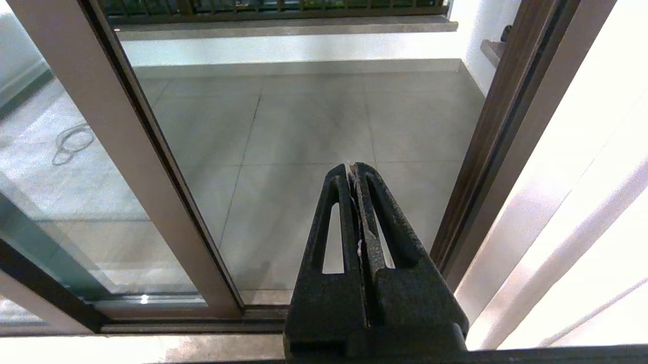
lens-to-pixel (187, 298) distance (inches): 40.8
